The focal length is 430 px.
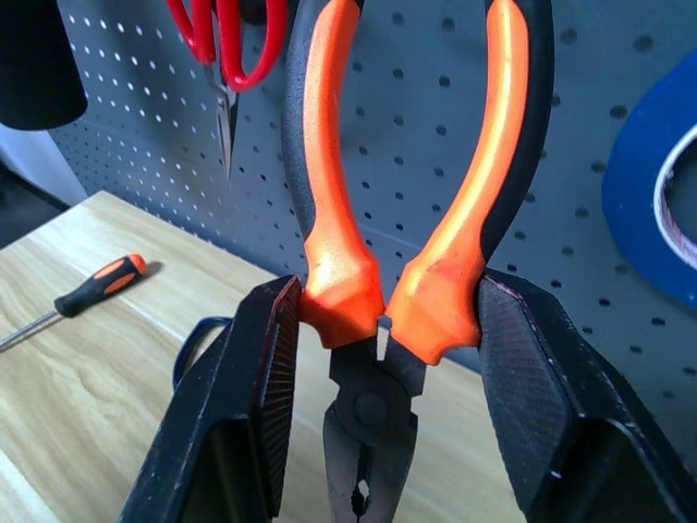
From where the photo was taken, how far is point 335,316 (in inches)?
3.79

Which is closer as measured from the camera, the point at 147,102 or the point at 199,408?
the point at 199,408

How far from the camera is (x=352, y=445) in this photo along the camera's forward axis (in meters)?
0.100

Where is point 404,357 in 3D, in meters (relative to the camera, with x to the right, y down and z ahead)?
(0.013, 0.022, 0.097)

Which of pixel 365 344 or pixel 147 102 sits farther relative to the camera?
pixel 147 102

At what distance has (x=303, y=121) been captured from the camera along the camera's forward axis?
95 mm

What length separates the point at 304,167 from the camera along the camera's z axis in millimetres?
96

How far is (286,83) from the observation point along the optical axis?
0.097 metres

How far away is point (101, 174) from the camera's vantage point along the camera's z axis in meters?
0.560

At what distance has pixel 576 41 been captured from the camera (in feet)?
0.521

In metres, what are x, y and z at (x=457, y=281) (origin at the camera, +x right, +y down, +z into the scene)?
(0.024, 0.005, 0.090)

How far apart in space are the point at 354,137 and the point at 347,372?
7.14 inches

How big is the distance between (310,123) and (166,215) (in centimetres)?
45.7

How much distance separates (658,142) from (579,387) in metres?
0.137

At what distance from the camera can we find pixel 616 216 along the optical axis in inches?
7.19

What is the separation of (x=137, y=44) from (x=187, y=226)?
207mm

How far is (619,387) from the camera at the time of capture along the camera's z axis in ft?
0.207

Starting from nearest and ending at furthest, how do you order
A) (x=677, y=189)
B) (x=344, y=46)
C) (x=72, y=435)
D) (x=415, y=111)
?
(x=344, y=46) < (x=677, y=189) < (x=415, y=111) < (x=72, y=435)

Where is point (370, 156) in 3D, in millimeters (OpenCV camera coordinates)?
(16, -61, 254)

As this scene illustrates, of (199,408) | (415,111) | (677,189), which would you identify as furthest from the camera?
(415,111)

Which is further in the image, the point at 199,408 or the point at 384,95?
the point at 384,95

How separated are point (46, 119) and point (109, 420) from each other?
23.4 centimetres

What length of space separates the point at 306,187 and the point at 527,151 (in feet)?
0.155
